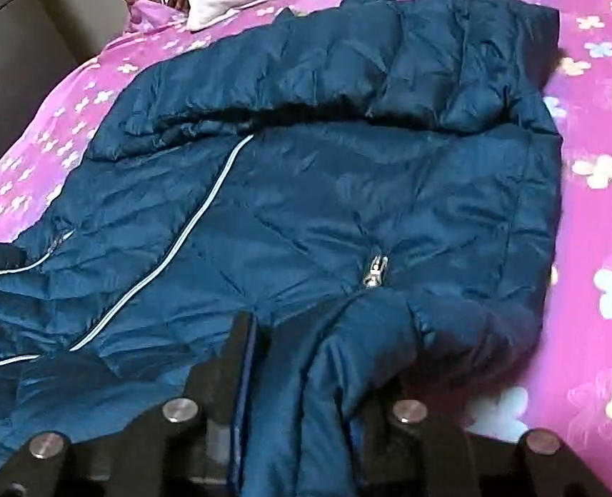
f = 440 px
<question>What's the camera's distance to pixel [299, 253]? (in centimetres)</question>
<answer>28.0 centimetres.</answer>
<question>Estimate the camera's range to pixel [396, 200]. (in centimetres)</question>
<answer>28.3 centimetres.</answer>
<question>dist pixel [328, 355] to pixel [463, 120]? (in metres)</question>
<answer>0.256 metres.</answer>
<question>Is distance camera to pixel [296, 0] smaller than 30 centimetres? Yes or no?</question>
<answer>No.</answer>
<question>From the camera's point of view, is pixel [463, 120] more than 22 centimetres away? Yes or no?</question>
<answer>Yes.</answer>
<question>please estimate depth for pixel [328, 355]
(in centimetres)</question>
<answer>9.6 centimetres.</answer>
